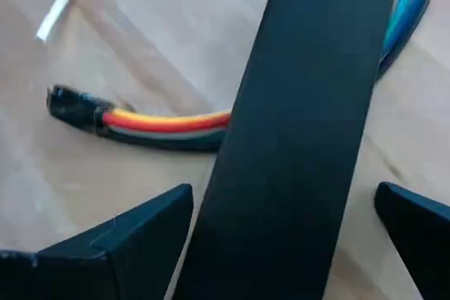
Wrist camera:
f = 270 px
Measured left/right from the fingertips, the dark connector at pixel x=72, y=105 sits one hundred five millimetres left.
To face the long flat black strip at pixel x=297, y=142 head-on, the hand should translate two millimetres right and twenty-five millimetres up.
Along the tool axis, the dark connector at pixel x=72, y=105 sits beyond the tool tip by thirty-five millimetres.
